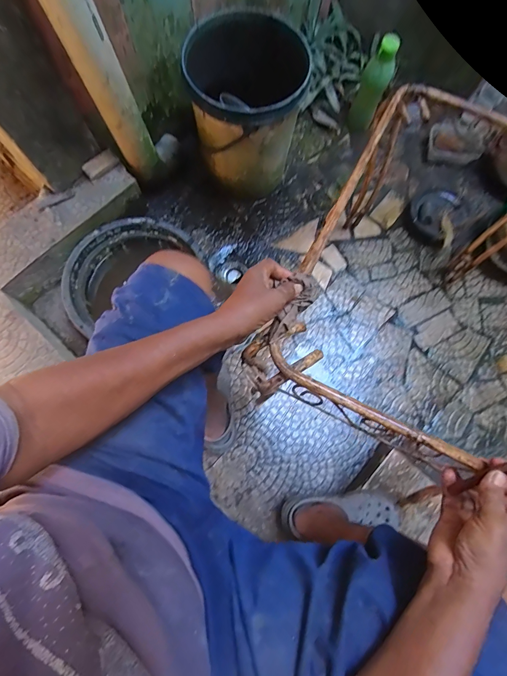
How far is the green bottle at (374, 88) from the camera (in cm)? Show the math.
Opposite edges: (397, 35), (350, 130)
Physical size ≈ 33.7 cm
Size in the image = sqrt((397 - 350)^2 + (130 - 35)^2) = 106 px
Focal length ≈ 330 px
Distance = focal length * physical size / size in the image = 330 * 33.7 / 106 = 104.9 cm
